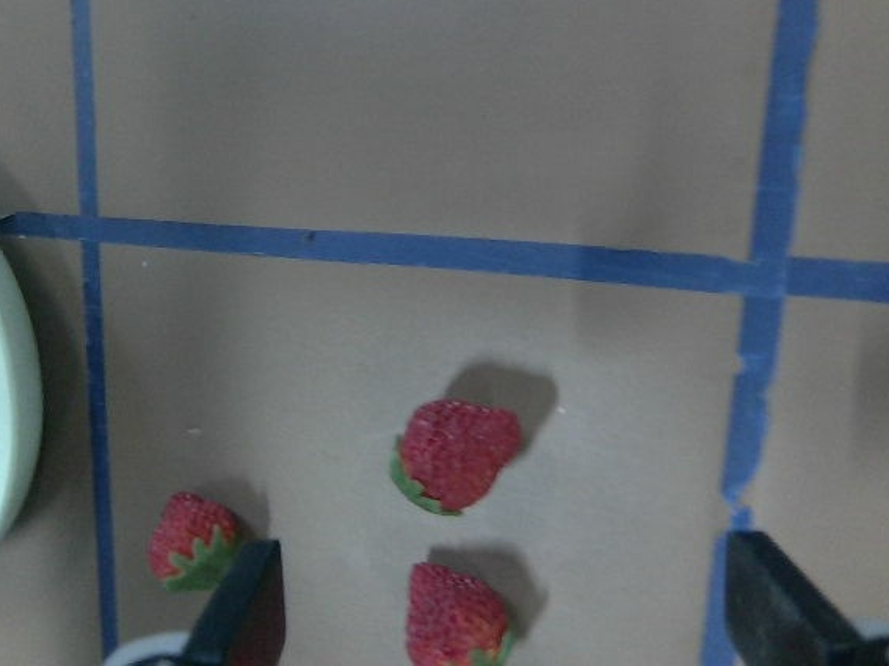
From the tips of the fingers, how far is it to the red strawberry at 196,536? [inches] The Euclidean distance from the gripper fingertips to the red strawberry at 196,536 is 5.3 inches.
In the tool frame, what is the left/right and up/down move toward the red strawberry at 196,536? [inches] The sideways and vertical offset from the gripper's axis to the red strawberry at 196,536 is 3.9 inches left and 1.4 inches down.
